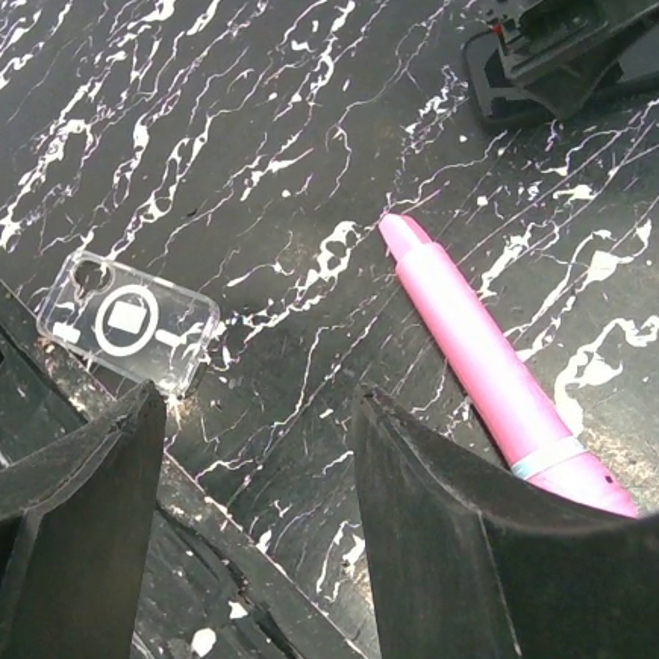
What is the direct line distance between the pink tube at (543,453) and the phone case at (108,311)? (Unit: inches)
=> I get 12.6 inches.
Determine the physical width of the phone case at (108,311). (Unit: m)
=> About 0.076 meters.
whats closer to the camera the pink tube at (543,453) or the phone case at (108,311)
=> the pink tube
